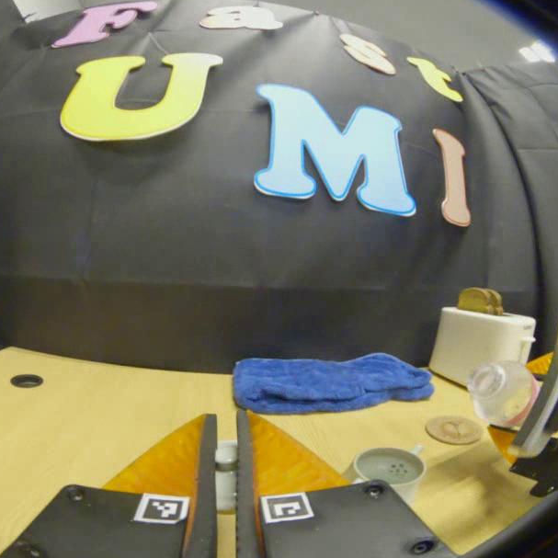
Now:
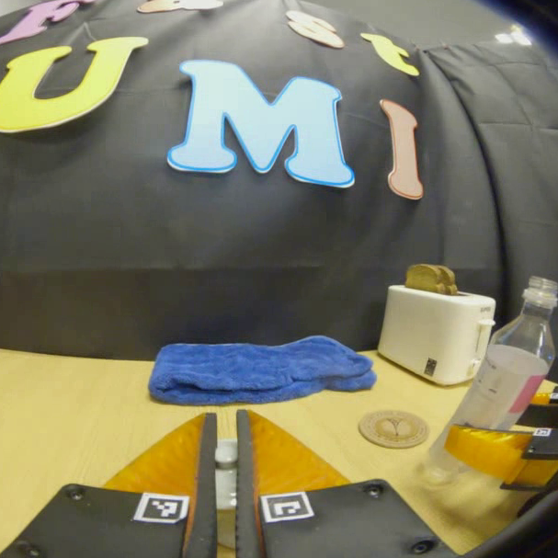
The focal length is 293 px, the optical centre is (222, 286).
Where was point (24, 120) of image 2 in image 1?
[108, 129]
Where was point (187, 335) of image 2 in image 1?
[260, 349]
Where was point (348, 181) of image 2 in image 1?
[411, 210]
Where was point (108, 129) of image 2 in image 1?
[192, 146]
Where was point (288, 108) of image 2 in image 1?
[357, 138]
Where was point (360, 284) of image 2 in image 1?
[416, 305]
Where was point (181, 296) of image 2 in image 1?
[261, 312]
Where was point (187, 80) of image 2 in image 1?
[264, 104]
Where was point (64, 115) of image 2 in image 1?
[152, 128]
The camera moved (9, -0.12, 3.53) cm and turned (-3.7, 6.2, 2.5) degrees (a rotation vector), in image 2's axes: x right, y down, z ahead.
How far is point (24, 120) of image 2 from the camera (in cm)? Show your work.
Same point in image 1: (108, 129)
Lens distortion: too large to triangulate
Depth ~ 38.6 cm
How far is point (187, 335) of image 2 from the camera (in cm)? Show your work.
Same point in image 1: (260, 349)
Lens distortion: too large to triangulate
Depth ~ 54.0 cm
